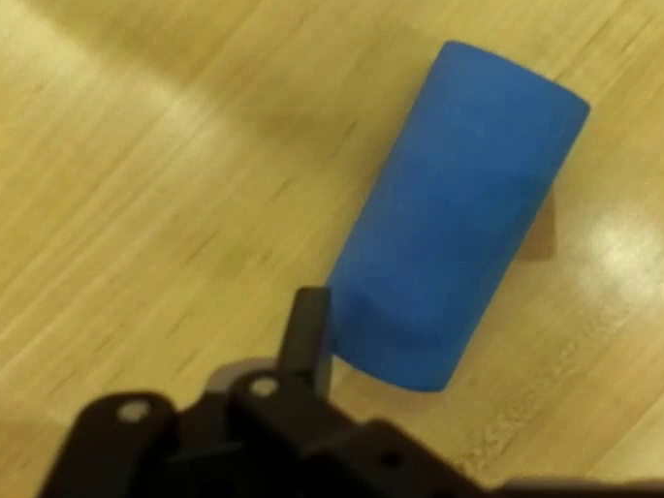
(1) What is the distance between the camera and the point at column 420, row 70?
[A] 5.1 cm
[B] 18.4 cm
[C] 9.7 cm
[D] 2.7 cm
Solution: [B] 18.4 cm
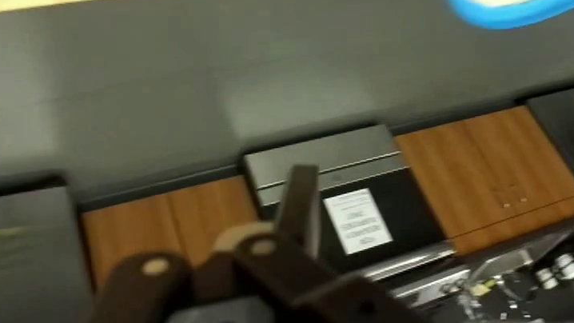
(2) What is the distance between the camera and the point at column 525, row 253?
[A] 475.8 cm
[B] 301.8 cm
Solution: [B] 301.8 cm
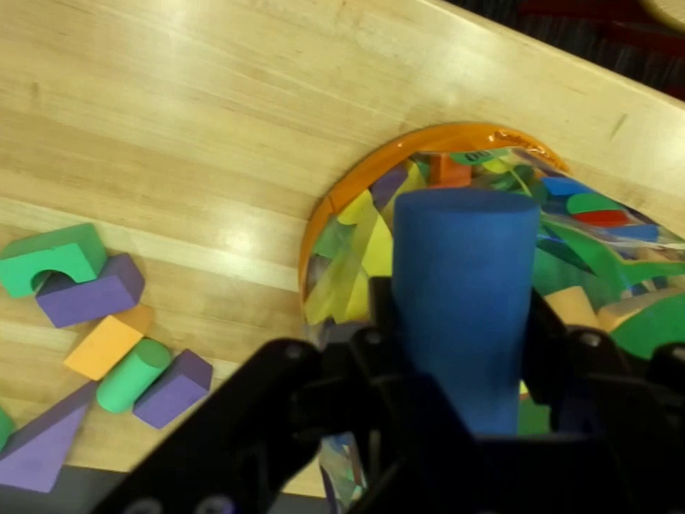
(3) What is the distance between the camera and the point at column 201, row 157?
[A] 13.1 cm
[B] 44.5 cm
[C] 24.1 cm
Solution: [B] 44.5 cm
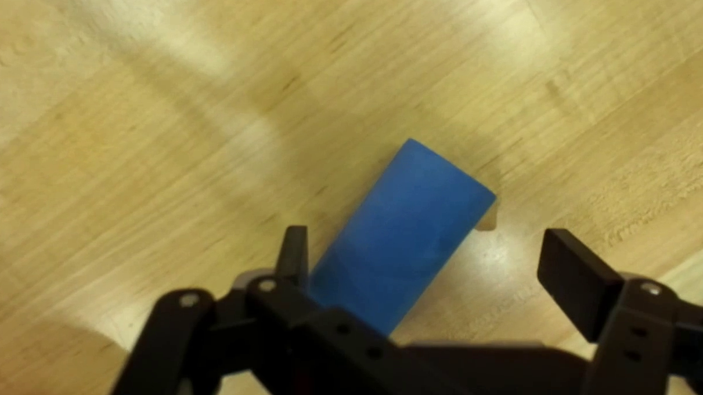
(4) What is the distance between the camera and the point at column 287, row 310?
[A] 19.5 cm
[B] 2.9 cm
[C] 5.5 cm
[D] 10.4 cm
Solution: [D] 10.4 cm
